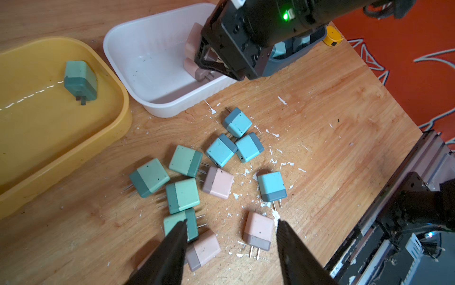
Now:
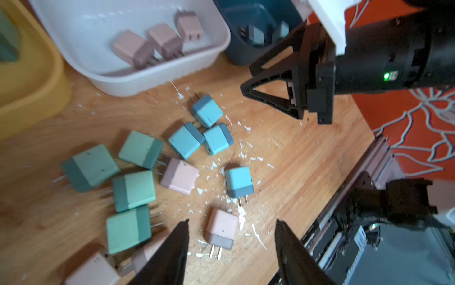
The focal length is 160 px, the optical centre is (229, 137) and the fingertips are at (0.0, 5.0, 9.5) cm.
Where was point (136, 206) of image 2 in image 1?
[184, 209]
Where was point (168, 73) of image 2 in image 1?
[202, 94]
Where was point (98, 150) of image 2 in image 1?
[154, 163]
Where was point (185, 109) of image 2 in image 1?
[218, 122]
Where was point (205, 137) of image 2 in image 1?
[237, 147]
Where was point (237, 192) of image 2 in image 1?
[270, 197]
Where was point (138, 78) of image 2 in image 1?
[180, 102]
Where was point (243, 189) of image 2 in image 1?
[276, 194]
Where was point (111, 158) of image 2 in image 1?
[163, 169]
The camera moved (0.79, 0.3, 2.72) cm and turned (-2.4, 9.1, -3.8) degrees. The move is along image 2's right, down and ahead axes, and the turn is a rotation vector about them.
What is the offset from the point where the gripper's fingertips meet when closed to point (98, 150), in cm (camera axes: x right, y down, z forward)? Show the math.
Match in image 1: (154, 163)
Lens distortion: small
With the camera's turn undone = (154, 163) rotated by (2.4, -9.1, 3.8) degrees = (119, 152)
Shift in x = 119 − 98 = 21 px
Pixels from centre = 119 − 229 = -110 px
Depth = (focal length × move right − pixels from centre × move ahead) / shift = (160 × 0.79 − (-110) × 2.72) / 21 = (126.4 − (-299.2)) / 21 = 425.6 / 21 = 20.3 cm
Right of the camera ≈ -16.7 cm
Down from the camera ≈ 1.5 cm
Offset = (right, down, depth) − fingertips = (-16.7, 1.5, 20.3) − (0.0, 5.0, 9.5) = (-16.7, -3.5, 10.8) cm
Between the fingers? no
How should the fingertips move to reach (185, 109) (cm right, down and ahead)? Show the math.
Match in image 1: (218, 122)
Lens distortion: small
With the camera's turn undone = (218, 122) rotated by (2.4, -9.1, 3.8) degrees = (193, 113)
Shift in x = 193 − 185 = 8 px, too small to triangulate
Estimated depth ≈ 29.2 cm
Right of the camera ≈ -8.1 cm
Down from the camera ≈ -4.9 cm
Offset = (right, down, depth) − fingertips = (-8.1, -4.9, 29.2) − (0.0, 5.0, 9.5) = (-8.1, -9.9, 19.7) cm
Between the fingers? no
